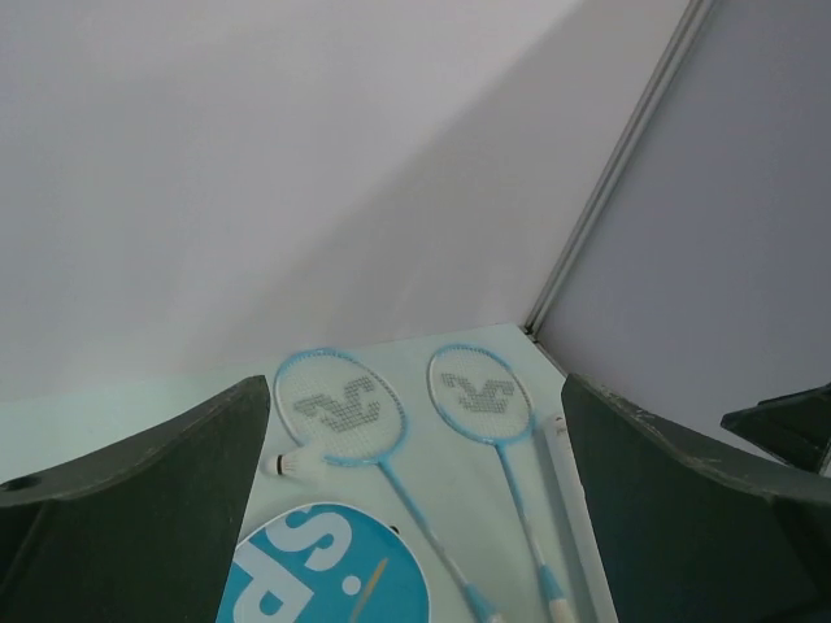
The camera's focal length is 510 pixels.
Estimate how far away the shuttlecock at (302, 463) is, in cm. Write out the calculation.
Actual size: about 8.2 cm
Opposite edges: (265, 463), (325, 463)
Size in pixels = 325 - 265 = 60 px
Distance from the camera = focal length * actual size / size in pixels = 510 * 8.2 / 60 = 69.7 cm
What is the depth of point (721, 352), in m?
0.85
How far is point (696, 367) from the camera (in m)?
0.89
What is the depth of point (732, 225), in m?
0.81
